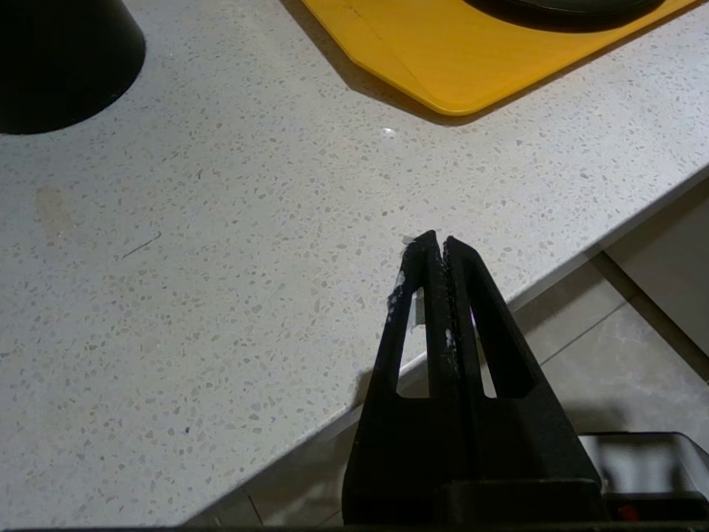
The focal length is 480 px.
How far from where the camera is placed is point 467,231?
29.3cm

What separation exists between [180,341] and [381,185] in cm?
15.4

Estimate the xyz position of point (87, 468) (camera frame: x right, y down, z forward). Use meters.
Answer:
(-0.129, 0.098, 0.242)

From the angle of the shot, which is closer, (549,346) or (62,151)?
(62,151)

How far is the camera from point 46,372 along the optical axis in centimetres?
26.8

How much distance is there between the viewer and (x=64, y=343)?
10.84 inches

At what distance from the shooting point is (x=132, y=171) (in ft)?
1.093

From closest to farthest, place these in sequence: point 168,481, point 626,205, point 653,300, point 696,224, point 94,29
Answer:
point 168,481 → point 626,205 → point 94,29 → point 696,224 → point 653,300

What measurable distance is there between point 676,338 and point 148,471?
1208mm

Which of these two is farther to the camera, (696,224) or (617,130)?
(696,224)

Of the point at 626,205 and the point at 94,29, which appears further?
the point at 94,29

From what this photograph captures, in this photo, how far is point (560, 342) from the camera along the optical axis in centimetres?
108.4

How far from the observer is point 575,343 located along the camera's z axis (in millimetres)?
1081

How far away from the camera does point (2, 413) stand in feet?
0.852

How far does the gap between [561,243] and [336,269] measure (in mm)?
137

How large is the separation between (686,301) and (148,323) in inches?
41.46

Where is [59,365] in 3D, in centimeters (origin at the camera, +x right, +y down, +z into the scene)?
(-15.7, 5.3, 26.9)

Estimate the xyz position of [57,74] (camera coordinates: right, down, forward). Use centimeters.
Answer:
(-19.1, -12.4, 32.8)

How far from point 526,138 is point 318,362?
209 millimetres

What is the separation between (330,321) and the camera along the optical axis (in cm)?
26.6

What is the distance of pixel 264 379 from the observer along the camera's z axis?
0.254m

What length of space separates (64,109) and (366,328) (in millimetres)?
264

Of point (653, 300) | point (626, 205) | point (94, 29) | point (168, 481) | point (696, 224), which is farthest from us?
point (653, 300)
